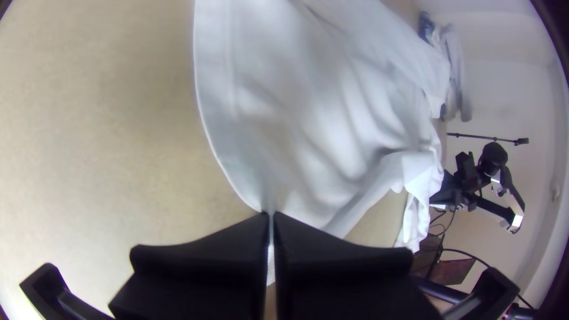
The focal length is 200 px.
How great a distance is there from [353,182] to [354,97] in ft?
0.294

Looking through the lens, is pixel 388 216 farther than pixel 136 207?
Yes

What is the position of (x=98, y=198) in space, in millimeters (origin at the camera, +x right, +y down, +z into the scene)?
(-95, 19, 83)

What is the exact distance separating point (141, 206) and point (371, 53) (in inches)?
11.50

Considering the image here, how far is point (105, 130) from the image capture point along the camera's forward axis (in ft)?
0.273

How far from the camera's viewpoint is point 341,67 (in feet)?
0.591

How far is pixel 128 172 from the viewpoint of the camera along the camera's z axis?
93mm

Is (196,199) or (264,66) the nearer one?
(196,199)

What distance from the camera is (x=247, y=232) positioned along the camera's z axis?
0.076 m

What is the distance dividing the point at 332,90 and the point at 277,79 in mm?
61

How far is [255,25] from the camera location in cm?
12.7

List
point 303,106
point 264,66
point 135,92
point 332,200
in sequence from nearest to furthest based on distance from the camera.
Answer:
point 135,92 → point 264,66 → point 303,106 → point 332,200

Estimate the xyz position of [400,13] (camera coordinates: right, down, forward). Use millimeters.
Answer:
(287, -332, 288)

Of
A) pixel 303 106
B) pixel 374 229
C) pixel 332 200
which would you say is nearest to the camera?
pixel 303 106

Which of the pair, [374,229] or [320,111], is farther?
[374,229]

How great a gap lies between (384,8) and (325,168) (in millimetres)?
308

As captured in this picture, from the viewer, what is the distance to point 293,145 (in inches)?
6.22

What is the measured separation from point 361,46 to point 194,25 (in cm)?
19.7

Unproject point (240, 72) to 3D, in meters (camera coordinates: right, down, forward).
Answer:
(-0.020, -0.061, 0.127)

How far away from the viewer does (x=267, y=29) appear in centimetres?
13.3

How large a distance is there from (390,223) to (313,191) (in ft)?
0.777

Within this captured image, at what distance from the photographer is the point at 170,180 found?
4.22 inches

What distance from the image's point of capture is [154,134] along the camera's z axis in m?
0.099
